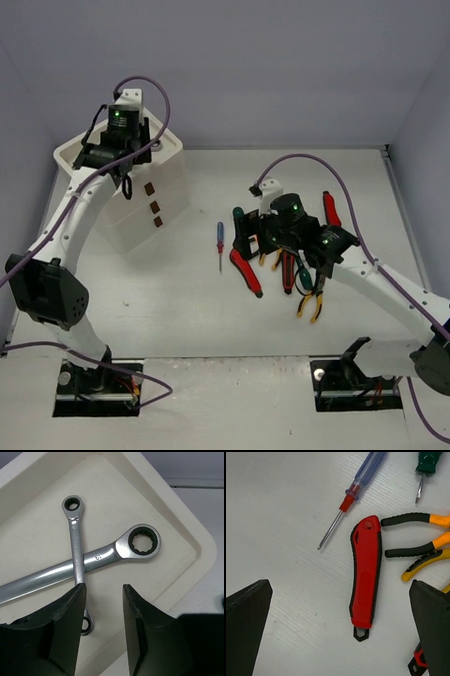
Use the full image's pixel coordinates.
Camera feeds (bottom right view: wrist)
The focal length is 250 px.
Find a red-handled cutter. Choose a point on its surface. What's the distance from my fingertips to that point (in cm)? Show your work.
Where the fingertips would meet: pixel (338, 585), depth: about 14.9 cm
Red-handled cutter: pixel (365, 572), depth: about 30.8 cm
Forward = object depth - fingertip depth = 30.8 - 14.9 = 15.9 cm
Right of the fingertips: about 3.4 cm
Down from the fingertips: about 0.7 cm
Distance = sqrt(forward^2 + right^2 + down^2) = sqrt(15.9^2 + 3.4^2 + 0.7^2) = 16.3 cm
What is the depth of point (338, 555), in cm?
33.5
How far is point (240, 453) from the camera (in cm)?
37.3
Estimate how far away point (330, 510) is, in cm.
34.1
